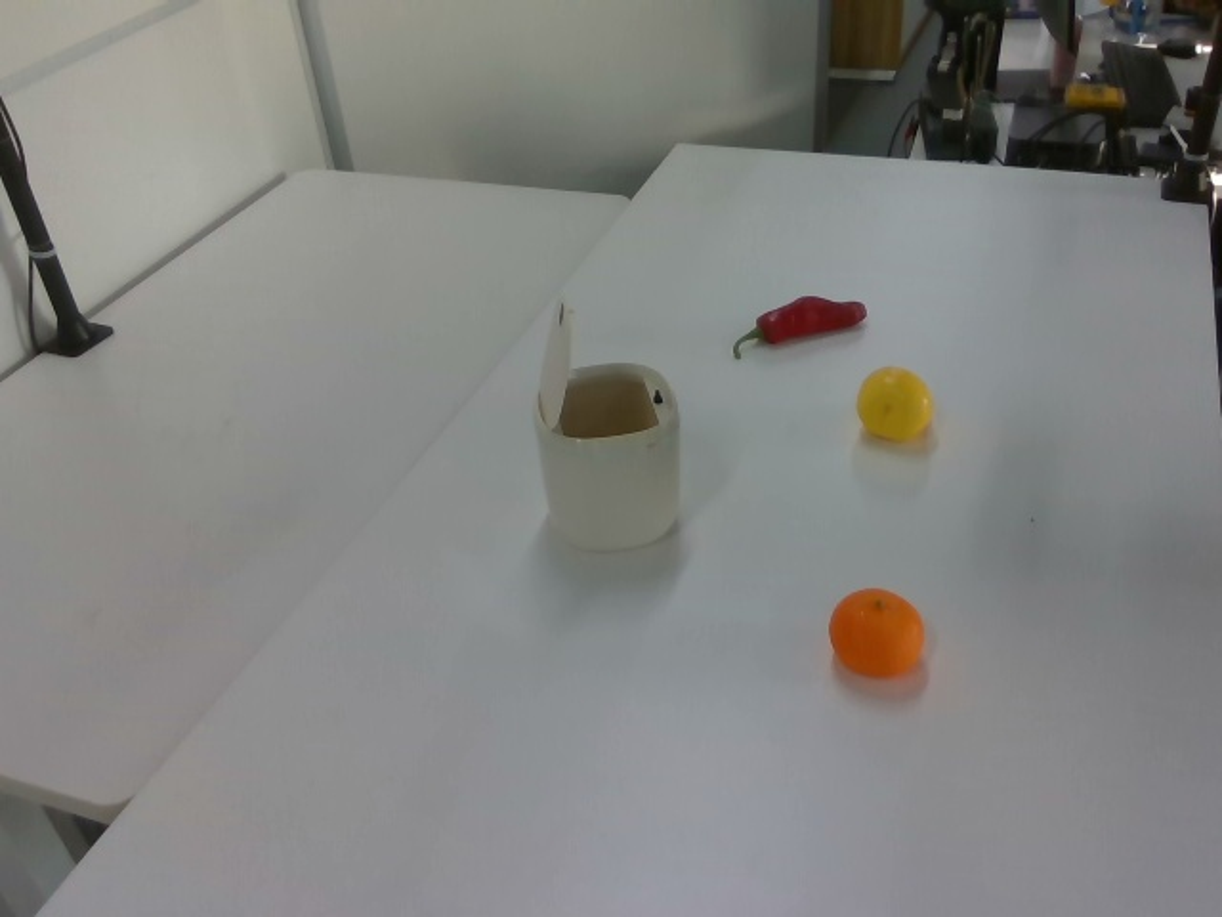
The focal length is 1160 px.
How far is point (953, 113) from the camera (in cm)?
107.8
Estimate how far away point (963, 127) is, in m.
1.082
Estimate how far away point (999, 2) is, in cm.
99.1
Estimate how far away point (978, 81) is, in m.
1.079
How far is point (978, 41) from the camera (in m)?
1.017
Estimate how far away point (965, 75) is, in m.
1.045
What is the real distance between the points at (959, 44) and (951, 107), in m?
0.073
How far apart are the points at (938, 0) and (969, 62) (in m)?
0.064
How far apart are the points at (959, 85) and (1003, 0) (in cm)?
7.4
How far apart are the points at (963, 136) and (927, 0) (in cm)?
13.4
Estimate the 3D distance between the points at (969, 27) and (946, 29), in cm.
2.0
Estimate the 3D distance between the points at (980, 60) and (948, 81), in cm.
6.4
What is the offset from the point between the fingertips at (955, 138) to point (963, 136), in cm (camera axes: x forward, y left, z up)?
-1.3, -0.3, -0.2
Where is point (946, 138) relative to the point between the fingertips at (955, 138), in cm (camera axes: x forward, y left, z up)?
-0.9, 1.2, -0.3
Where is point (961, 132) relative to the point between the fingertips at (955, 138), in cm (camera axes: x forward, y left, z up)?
-1.5, -0.1, 0.1
